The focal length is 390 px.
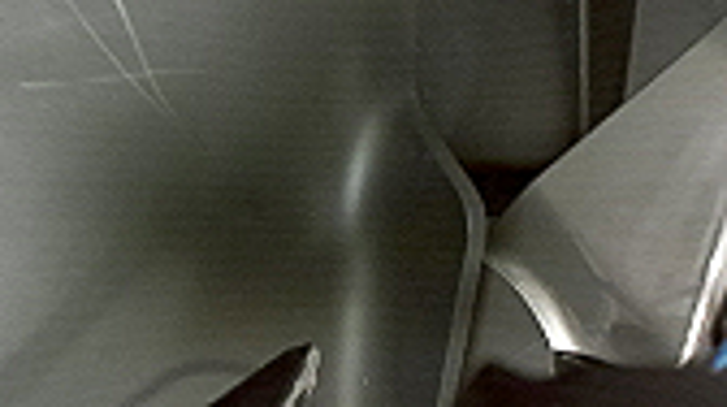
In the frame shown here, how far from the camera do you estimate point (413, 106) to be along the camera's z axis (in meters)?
0.171

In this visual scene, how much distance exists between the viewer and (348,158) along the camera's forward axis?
166mm

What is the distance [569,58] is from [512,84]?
0.219 ft

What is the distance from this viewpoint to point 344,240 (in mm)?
171

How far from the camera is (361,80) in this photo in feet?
0.536

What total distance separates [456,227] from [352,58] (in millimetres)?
82

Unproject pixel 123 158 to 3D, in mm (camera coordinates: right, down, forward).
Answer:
(-76, -18, 126)

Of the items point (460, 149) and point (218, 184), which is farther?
point (460, 149)

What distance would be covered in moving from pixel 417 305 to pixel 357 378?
0.049 meters

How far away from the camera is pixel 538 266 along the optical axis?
0.511 ft

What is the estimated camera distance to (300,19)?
0.486ft

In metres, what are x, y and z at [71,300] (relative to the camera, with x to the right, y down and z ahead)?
(-0.092, 0.028, 0.124)

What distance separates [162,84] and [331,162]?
6.7cm

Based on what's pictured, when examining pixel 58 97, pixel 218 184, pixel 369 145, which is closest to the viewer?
pixel 58 97

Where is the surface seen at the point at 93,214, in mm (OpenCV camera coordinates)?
(-85, 0, 123)

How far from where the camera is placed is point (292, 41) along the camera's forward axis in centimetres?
14.7

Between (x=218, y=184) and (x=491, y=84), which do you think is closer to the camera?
(x=218, y=184)

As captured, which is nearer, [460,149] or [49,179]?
[49,179]

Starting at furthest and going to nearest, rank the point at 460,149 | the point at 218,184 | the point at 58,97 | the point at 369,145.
1. the point at 460,149
2. the point at 369,145
3. the point at 218,184
4. the point at 58,97

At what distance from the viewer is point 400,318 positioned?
179 mm

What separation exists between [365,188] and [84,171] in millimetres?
102

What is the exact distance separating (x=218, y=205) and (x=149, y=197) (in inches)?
0.91

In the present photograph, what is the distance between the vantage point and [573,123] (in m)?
0.298
